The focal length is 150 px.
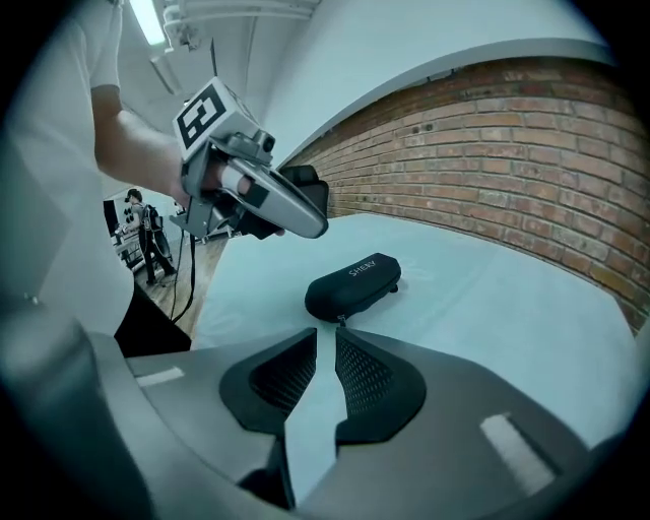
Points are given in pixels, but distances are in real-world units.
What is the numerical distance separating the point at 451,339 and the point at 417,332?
42 millimetres

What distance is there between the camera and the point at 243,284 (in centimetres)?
29.0

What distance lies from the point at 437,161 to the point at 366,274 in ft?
2.261

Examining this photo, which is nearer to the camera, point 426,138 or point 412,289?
point 412,289

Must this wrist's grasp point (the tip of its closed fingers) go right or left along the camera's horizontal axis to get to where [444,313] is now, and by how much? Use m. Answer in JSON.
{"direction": "right", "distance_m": 0.173}

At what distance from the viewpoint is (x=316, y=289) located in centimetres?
19.2

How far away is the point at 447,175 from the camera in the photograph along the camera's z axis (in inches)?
19.78

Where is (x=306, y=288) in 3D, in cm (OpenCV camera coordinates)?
(-3.6, 6.1, 27.0)

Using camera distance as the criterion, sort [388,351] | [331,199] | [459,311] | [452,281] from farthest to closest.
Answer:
1. [331,199]
2. [452,281]
3. [459,311]
4. [388,351]

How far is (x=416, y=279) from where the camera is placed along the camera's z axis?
26.1 cm

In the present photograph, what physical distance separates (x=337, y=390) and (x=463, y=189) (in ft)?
2.450

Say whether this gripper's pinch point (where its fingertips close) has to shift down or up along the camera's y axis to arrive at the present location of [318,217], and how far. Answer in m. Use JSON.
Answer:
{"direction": "up", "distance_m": 0.089}

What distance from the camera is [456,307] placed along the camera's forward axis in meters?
0.180

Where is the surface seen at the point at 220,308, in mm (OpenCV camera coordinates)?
(-181, 92, 226)

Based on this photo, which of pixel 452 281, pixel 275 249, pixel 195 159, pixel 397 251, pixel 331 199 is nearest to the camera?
pixel 195 159

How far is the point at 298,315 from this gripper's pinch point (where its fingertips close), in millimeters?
116

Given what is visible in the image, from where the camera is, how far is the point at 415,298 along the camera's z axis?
217 mm

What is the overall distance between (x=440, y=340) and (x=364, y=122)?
46.69 inches

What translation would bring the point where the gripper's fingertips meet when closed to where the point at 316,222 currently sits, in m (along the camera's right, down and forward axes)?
(-0.002, -0.083, 0.037)

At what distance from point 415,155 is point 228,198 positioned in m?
0.823

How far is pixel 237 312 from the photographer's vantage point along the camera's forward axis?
0.219m

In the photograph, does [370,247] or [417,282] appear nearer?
[417,282]

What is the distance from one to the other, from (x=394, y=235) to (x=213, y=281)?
21.90 inches

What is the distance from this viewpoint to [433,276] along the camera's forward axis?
0.859ft

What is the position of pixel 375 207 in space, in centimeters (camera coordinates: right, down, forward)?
(32.0, -30.7, 94.9)

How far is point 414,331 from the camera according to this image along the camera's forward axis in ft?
0.532

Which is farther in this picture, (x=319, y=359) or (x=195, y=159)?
(x=319, y=359)
